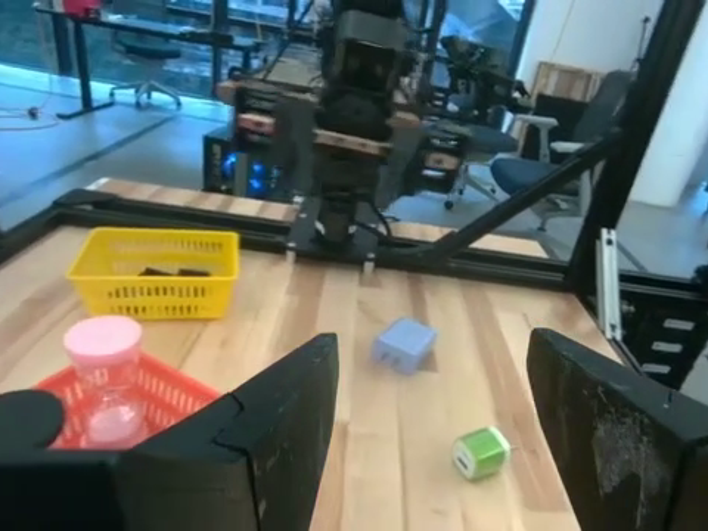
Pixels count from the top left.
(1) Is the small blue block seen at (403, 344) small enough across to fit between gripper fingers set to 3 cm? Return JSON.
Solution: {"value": false}
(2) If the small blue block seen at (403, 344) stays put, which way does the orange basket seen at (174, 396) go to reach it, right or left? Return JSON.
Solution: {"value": "right"}
